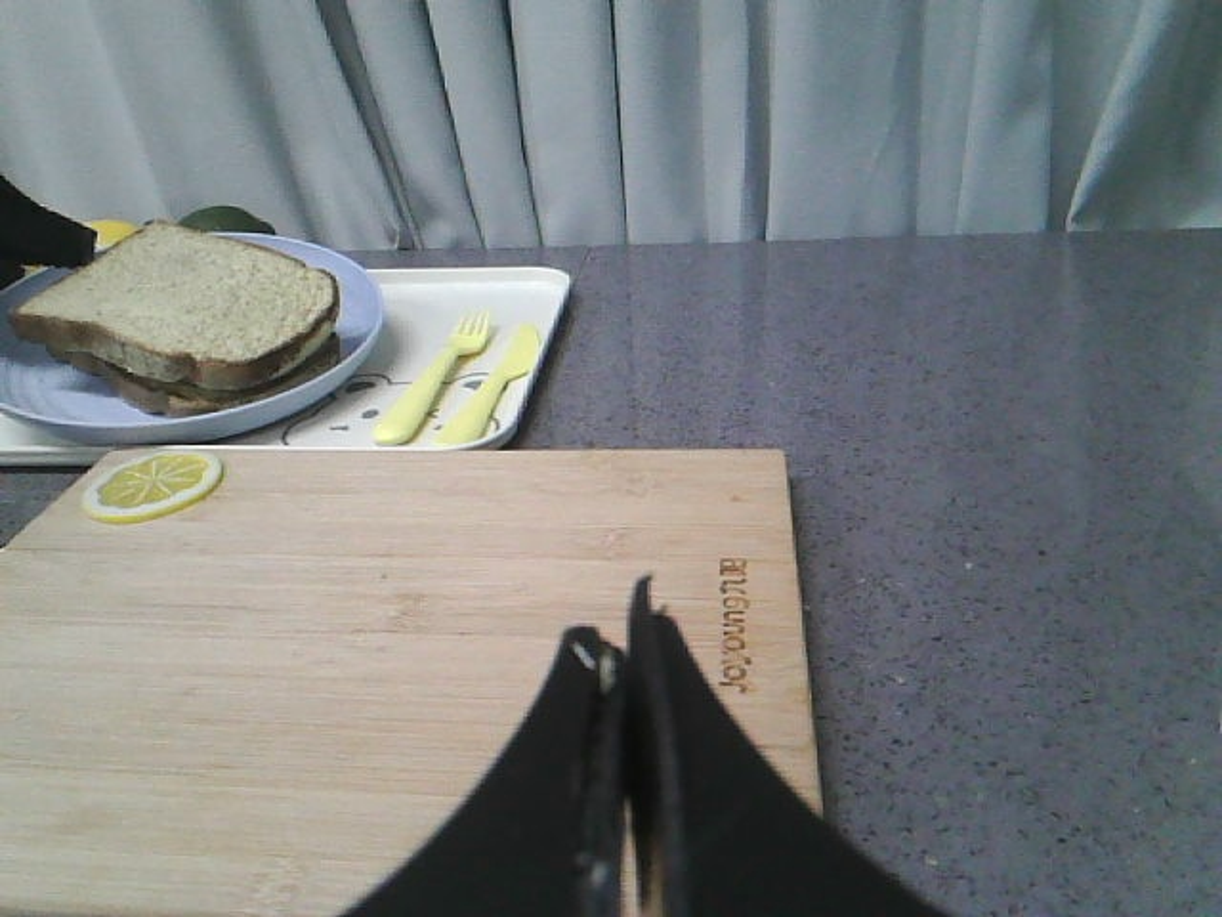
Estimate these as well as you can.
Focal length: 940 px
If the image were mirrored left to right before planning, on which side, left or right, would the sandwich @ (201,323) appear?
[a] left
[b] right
b
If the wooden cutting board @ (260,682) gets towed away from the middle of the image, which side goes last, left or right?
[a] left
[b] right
b
